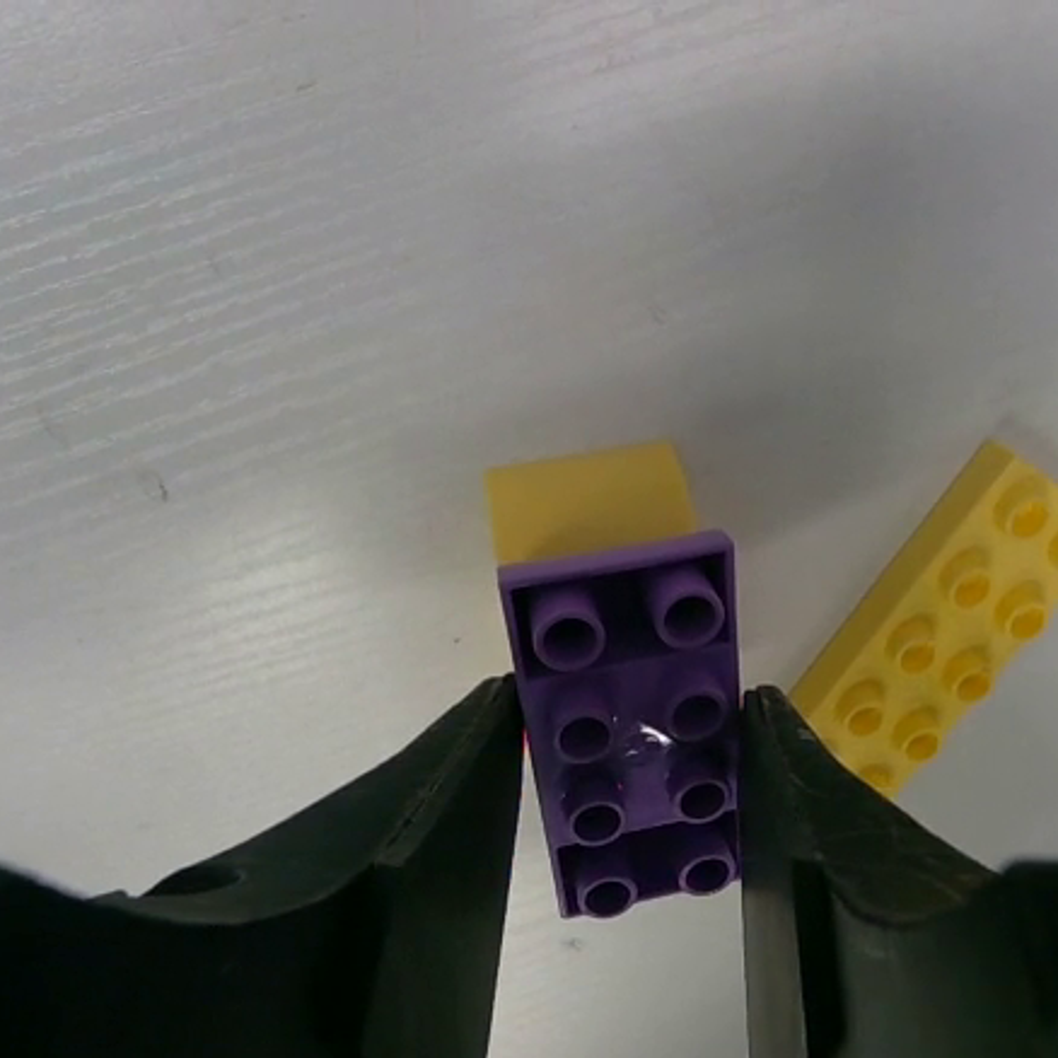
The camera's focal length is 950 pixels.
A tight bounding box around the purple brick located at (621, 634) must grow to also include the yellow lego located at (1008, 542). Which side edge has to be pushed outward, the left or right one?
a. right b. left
a. right
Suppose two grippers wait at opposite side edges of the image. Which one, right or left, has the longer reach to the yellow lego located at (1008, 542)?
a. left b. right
a. left
